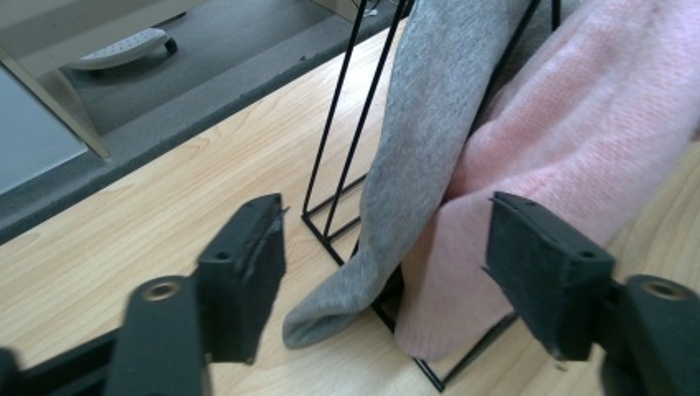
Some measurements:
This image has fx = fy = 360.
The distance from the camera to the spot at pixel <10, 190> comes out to 110.7 cm.
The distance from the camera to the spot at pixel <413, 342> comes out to 20.8 cm.
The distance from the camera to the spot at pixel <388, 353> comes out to 22.7 cm.
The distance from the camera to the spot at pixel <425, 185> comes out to 13.3 cm.
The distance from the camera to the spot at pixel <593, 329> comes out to 7.2 cm.
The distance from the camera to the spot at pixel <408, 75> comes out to 10.1 cm.
